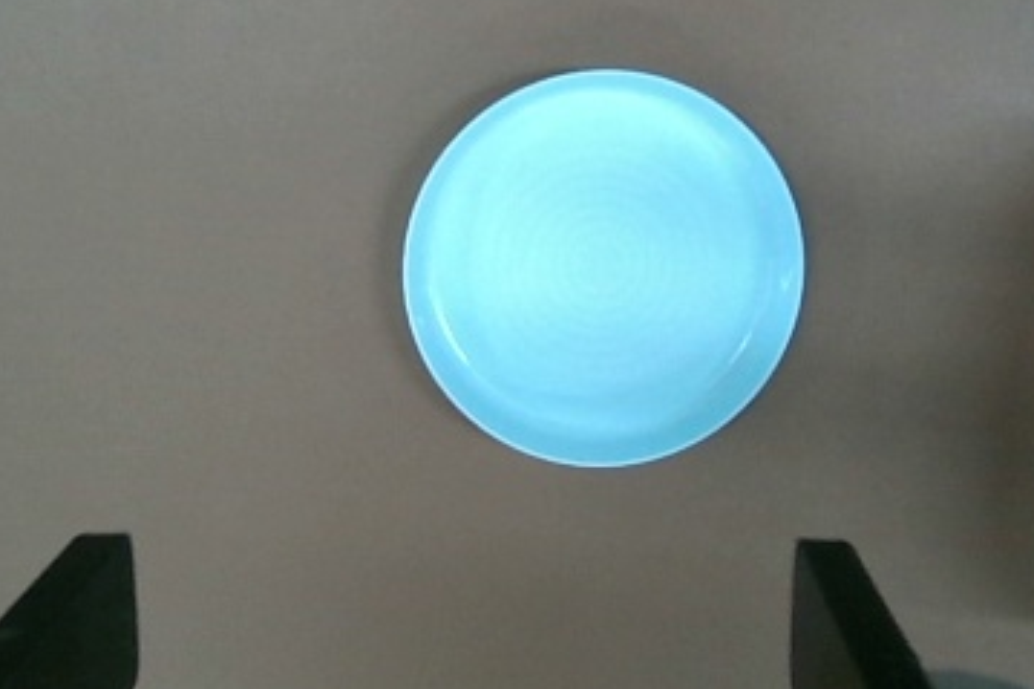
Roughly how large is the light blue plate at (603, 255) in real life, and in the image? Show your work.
True span ~ 18.6 cm
Opposite edges: (404, 268), (802, 268)
Span in pixels = 802 - 404 = 398 px
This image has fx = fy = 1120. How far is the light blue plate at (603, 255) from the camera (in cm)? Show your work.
Depth = focal length * true span / span in pixels = 1120 * 18.6 / 398 = 52.3 cm
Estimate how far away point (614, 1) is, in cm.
52.1
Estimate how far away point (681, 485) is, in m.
0.550
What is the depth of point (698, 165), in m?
0.526
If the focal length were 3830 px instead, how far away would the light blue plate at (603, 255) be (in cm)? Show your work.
Depth = focal length * true span / span in pixels = 3830 * 18.6 / 398 = 179.0 cm
